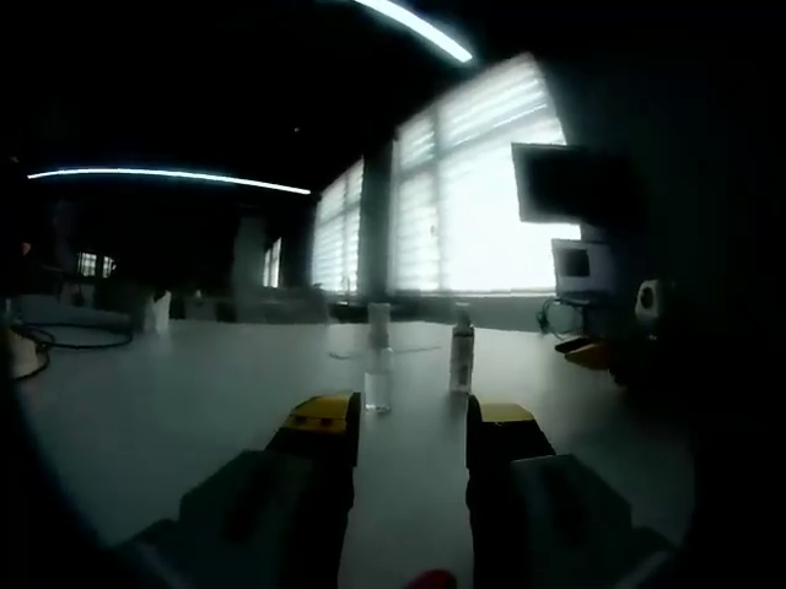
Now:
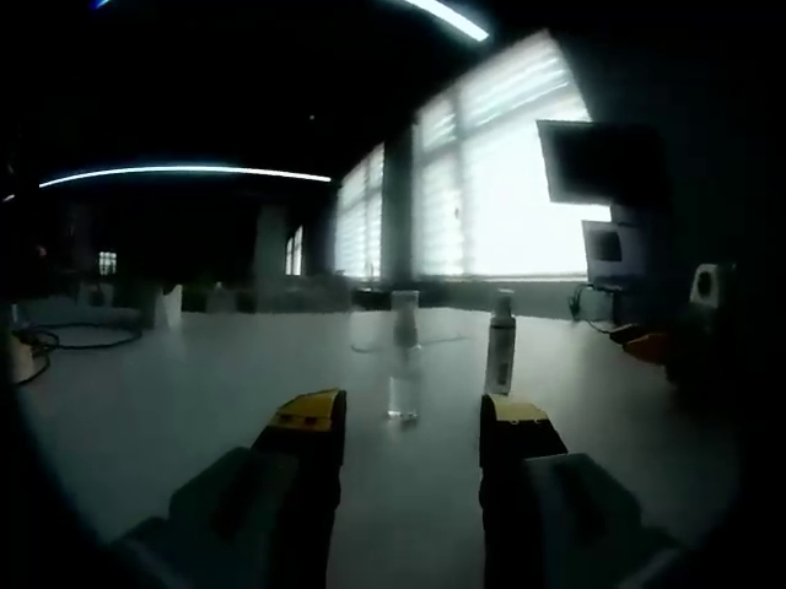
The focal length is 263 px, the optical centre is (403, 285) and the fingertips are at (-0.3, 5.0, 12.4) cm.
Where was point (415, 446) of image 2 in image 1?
[389, 444]
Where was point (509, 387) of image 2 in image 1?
[469, 387]
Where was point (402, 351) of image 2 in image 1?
[376, 355]
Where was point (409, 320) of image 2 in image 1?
[382, 327]
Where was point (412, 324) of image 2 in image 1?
[384, 330]
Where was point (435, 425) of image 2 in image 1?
[407, 426]
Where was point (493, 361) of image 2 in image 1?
[455, 364]
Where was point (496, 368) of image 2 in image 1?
[458, 371]
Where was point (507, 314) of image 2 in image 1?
[466, 324]
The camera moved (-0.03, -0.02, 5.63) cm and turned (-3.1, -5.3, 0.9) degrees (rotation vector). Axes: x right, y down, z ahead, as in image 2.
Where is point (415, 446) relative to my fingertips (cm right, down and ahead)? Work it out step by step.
Same point in image 1: (389, 444)
Lens distortion: too large to triangulate
Depth by eye ≈ 18.1 cm
Right of the camera ≈ 1.0 cm
Down from the camera ≈ 12.8 cm
Offset = (right, down, depth) - fingertips = (1.0, 12.8, 18.1) - (-0.3, 5.0, 12.4) = (1.3, 7.8, 5.7) cm
Would the fingertips close on that exact spot? no
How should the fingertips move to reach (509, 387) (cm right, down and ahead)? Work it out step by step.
Same point in image 1: (469, 387)
Lens distortion: too large to triangulate
Depth by eye ≈ 27.4 cm
Right of the camera ≈ 12.4 cm
Down from the camera ≈ 11.9 cm
Offset = (right, down, depth) - fingertips = (12.4, 11.9, 27.4) - (-0.3, 5.0, 12.4) = (12.7, 6.9, 15.0) cm
Would the fingertips close on that exact spot? no
